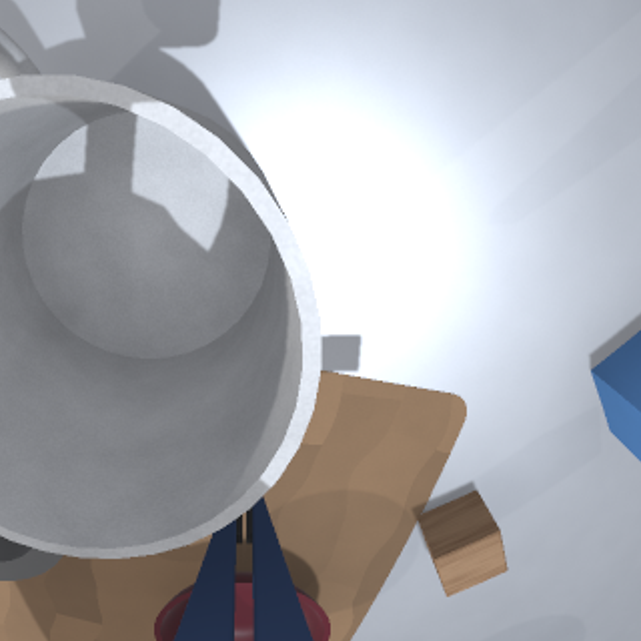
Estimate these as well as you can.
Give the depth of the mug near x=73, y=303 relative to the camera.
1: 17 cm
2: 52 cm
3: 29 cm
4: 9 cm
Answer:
1: 17 cm
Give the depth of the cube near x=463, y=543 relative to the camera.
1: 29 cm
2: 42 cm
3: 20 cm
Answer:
3: 20 cm
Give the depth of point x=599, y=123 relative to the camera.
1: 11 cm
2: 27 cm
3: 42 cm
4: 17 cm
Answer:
4: 17 cm
